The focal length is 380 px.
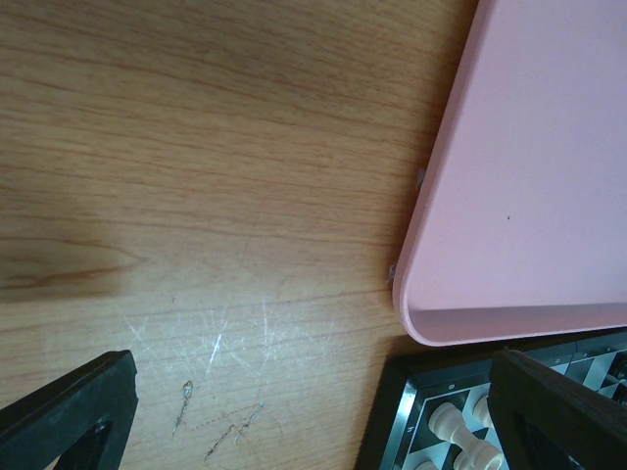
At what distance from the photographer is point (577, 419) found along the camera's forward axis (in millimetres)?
65

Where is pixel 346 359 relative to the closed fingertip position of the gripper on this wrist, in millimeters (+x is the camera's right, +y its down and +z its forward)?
(15, 19, 70)

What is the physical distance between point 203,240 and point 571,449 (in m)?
0.10

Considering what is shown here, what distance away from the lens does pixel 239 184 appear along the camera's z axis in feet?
0.39

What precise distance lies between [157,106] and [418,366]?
5.93 inches

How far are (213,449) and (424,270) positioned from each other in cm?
11.3

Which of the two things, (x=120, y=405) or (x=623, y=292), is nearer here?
(x=120, y=405)

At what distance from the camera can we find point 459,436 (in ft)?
0.57

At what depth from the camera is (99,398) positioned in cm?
7.8

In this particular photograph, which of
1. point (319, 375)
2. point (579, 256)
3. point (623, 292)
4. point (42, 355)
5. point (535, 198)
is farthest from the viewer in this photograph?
point (623, 292)

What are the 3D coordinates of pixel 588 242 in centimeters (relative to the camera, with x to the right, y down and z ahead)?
(16.5, 0.3, 22.5)

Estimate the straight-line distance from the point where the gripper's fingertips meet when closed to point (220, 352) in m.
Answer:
0.05

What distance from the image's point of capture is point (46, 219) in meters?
0.10

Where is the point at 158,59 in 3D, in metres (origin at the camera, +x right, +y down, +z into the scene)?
(-0.038, -0.045, 0.096)

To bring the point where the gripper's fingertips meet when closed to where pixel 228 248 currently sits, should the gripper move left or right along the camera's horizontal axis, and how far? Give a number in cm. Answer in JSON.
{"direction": "left", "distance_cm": 2.7}

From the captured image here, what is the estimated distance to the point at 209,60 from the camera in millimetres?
102

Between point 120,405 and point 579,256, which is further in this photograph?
point 579,256

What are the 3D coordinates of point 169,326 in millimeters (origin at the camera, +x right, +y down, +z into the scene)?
(-45, 29, 122)

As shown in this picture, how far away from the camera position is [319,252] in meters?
0.14

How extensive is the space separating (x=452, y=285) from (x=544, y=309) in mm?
89

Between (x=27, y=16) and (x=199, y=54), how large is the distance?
37 mm

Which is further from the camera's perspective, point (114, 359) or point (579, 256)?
point (579, 256)

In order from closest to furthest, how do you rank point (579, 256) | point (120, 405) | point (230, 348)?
point (120, 405), point (230, 348), point (579, 256)

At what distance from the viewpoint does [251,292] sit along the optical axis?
132 mm

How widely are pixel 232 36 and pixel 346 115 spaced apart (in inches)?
1.68

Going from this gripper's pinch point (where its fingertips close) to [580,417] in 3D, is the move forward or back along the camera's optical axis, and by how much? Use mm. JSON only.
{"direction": "back", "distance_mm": 31}

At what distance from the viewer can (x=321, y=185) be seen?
5.15 inches
